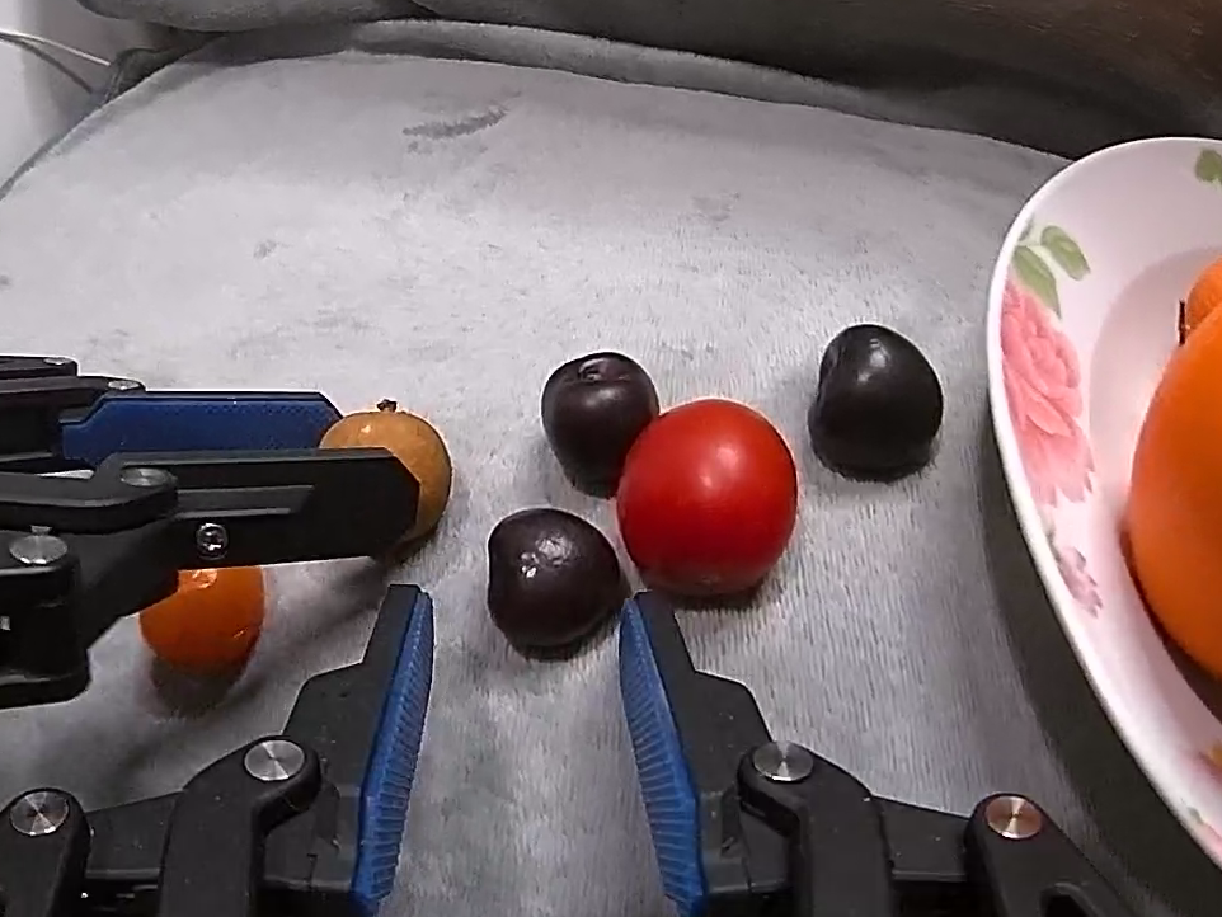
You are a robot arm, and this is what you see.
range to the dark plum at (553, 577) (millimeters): 125
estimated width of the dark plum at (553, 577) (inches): 1
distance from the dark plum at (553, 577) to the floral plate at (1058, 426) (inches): 4
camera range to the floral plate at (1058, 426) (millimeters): 109
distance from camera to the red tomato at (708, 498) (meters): 0.12
